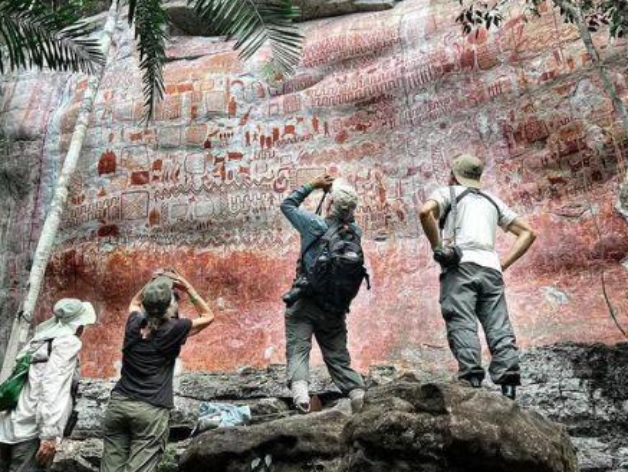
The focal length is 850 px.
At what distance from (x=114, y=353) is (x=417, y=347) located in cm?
371

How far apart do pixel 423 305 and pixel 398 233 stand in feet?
3.63

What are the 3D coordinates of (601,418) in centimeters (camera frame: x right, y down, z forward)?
(246, 156, 741)

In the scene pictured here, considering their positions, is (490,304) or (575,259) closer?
(490,304)

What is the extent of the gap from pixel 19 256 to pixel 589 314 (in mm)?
7205

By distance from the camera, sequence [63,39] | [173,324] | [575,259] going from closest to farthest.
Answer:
[173,324] → [63,39] → [575,259]

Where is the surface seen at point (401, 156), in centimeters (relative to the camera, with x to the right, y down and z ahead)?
(113, -103, 1101)

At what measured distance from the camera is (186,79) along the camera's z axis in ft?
40.5

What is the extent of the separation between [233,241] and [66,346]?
219 inches

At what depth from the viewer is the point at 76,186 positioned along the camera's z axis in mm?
11620

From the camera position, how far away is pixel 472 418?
4467mm

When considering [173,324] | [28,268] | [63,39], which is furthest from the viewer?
[28,268]

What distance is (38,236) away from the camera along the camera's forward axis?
36.9 ft

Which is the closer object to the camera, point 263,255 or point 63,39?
point 63,39

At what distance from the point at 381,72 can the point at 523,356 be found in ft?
16.2

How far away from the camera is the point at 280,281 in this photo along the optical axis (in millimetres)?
10576

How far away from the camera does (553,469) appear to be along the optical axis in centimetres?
448

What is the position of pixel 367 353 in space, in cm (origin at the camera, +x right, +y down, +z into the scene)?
(60, 134, 972)

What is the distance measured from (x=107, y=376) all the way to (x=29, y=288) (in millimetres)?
2841

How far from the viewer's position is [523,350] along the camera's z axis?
28.0 ft

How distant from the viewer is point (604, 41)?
33.1 feet

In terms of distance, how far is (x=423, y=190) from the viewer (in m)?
10.7

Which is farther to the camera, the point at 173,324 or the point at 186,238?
the point at 186,238
